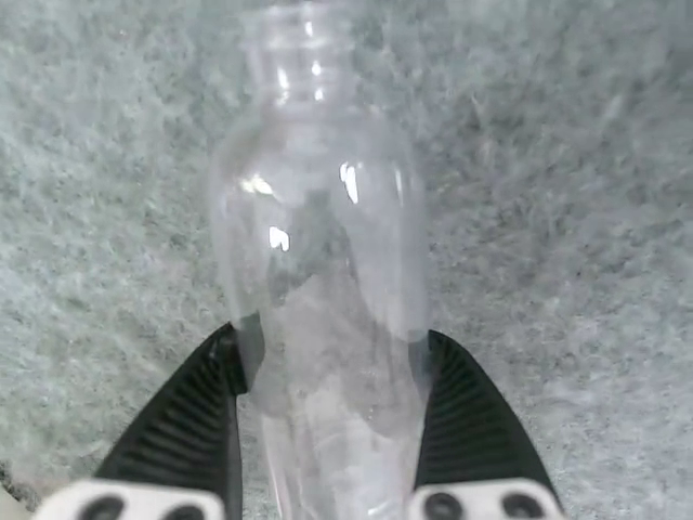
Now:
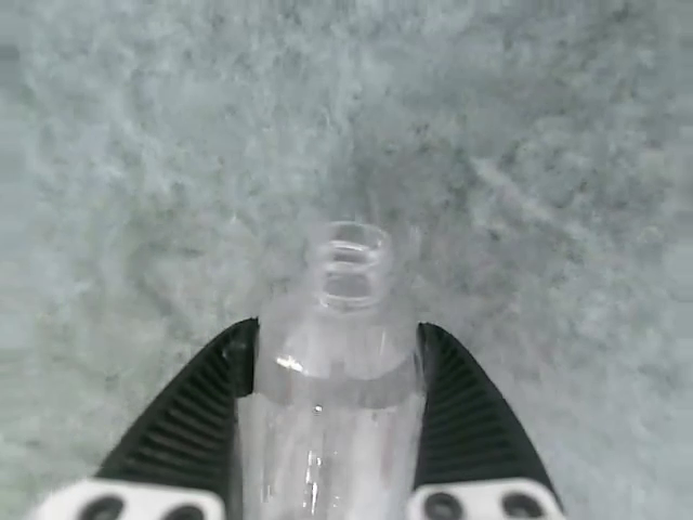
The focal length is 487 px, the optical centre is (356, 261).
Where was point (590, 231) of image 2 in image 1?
out of view
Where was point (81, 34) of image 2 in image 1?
out of view
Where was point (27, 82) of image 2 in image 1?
out of view
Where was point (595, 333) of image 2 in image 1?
out of view
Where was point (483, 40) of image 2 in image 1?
out of view
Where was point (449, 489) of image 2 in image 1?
on the gripper
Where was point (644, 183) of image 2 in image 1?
out of view
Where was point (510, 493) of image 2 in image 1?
on the gripper
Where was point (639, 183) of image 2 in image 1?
out of view
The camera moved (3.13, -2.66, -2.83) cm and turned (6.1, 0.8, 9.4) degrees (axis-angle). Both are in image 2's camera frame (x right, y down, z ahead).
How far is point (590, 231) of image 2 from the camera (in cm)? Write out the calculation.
In image 1: out of view, so can't triangulate
Depth by eye ≈ 14.6 cm
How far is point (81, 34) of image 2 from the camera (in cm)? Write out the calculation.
In image 1: out of view, so can't triangulate
Depth by eye ≈ 12.6 cm
